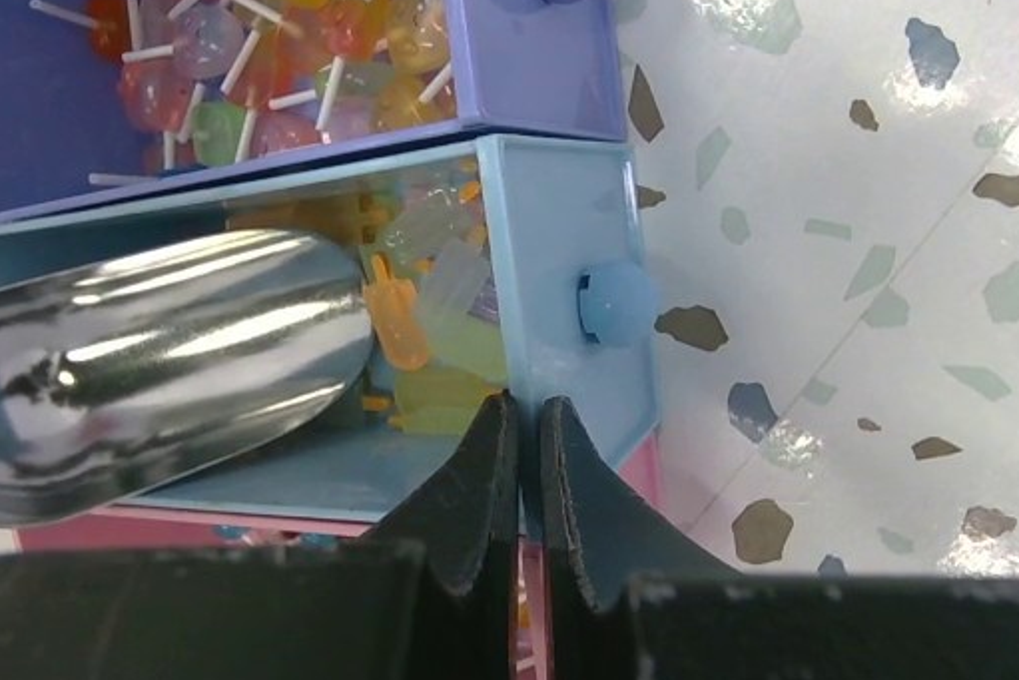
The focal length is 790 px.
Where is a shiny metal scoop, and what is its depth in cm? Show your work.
Pixel: (72, 389)
Edge pixels: (95, 266), (157, 483)
Apparent size = √((157 − 95)² + (483 − 266)²) = 226 px
Physical size ≈ 5.5 cm
Depth = focal length × physical size ÷ apparent size = 790 × 5.5 ÷ 226 = 19.2 cm
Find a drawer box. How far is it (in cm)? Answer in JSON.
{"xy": [559, 210], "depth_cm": 15.3}
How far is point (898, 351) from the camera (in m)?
0.182
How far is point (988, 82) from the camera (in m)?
0.164
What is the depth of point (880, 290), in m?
0.181
